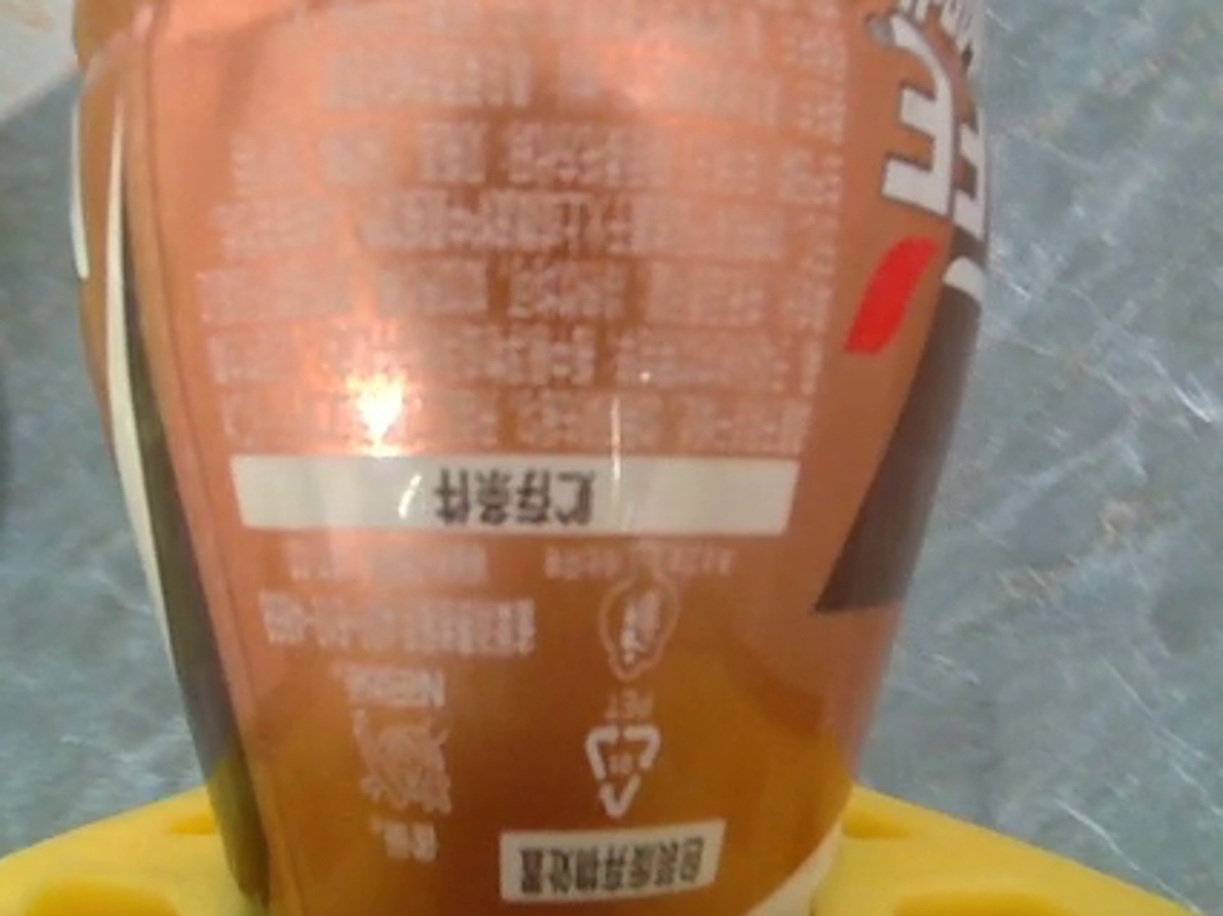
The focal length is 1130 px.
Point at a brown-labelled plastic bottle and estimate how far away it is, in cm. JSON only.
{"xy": [509, 354], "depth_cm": 5.3}
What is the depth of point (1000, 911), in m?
0.069
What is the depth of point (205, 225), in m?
0.055
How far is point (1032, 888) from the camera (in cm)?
7.0
